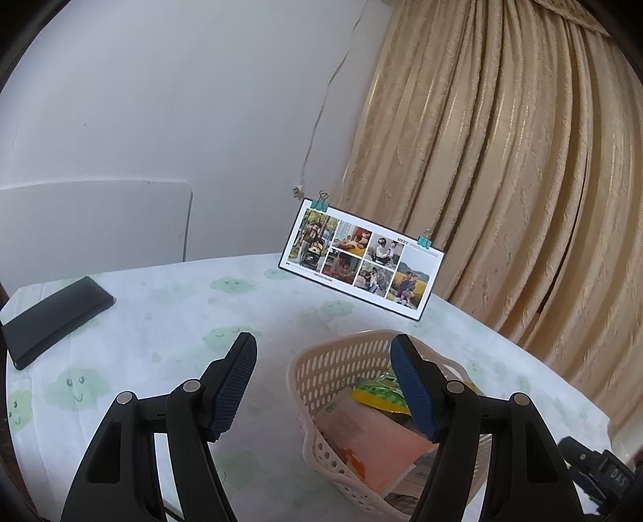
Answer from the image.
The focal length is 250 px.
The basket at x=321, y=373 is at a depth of 192 mm.
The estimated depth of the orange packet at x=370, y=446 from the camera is 124 mm.
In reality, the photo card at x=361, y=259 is 140 mm wide.
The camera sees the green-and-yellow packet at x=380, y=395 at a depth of 167 mm.
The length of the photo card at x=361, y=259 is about 287 mm.
